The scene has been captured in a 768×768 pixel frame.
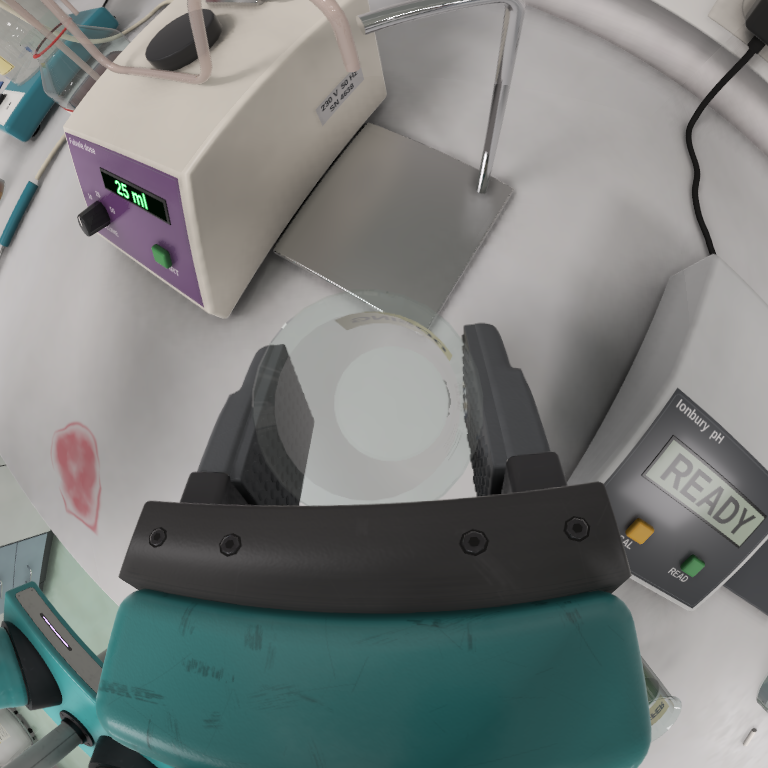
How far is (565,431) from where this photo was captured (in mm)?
241

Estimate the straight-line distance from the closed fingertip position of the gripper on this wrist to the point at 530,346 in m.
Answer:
0.153

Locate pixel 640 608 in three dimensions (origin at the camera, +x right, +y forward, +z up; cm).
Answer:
(20.2, 22.6, -17.7)

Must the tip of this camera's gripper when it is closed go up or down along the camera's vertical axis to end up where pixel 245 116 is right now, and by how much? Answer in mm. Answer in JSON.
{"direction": "up", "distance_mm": 134}

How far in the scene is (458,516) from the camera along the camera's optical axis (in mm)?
63

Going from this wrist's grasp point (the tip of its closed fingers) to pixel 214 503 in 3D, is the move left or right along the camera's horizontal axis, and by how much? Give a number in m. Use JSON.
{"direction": "left", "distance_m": 0.036}

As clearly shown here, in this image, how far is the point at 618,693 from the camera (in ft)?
0.116

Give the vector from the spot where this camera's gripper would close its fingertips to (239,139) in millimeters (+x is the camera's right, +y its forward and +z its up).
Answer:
(-74, 35, 125)

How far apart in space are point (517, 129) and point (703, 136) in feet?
0.656

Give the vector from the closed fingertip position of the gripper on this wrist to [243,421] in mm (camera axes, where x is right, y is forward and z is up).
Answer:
(-35, -35, -12)

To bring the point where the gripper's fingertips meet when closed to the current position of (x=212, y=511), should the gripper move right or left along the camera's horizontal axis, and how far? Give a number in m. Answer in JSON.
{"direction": "left", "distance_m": 0.033}

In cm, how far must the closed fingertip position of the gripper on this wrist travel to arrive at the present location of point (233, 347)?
18.0

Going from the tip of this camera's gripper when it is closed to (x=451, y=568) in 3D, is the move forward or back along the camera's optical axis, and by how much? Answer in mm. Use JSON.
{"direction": "back", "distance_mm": 75}

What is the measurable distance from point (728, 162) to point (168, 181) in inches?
17.81

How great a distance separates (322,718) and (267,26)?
0.282m

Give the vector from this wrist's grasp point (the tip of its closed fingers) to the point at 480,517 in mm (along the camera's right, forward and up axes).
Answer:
(17, -69, -24)

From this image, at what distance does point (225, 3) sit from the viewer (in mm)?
156

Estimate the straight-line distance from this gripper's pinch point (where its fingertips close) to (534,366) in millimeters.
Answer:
152

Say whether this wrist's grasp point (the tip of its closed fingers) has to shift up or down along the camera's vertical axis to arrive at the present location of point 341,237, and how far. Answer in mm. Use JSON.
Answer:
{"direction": "up", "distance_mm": 100}

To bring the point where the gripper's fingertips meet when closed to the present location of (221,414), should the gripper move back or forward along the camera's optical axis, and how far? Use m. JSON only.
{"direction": "back", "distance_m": 0.031}
